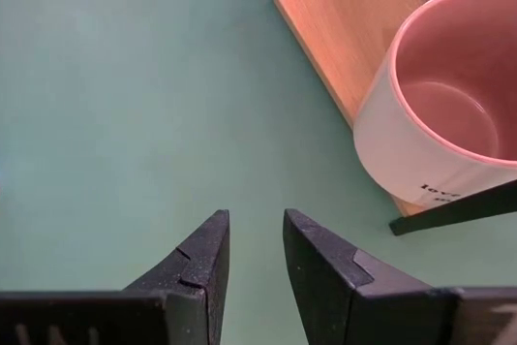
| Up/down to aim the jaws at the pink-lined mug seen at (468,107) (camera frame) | up |
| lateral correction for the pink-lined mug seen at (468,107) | right |
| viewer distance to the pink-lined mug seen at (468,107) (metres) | 0.216 |
